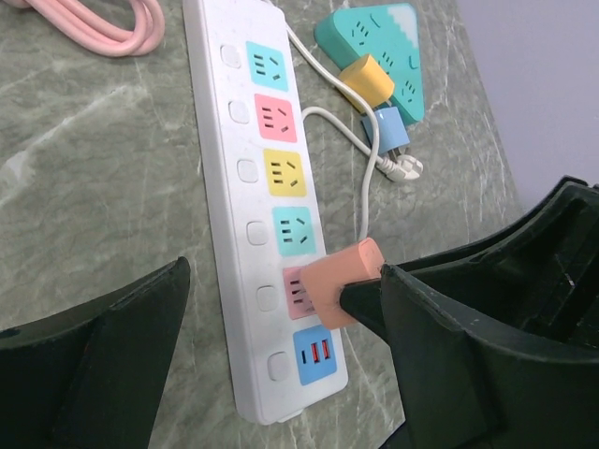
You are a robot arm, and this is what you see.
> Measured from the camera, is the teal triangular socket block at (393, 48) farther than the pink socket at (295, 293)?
yep
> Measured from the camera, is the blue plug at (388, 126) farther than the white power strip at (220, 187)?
yep
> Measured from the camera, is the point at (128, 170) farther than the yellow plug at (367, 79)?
nope
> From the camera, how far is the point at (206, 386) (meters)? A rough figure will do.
Maybe 0.22 meters.
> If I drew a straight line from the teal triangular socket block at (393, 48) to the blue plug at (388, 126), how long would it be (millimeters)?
92 millimeters
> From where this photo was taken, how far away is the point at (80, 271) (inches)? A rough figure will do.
Maybe 8 inches.
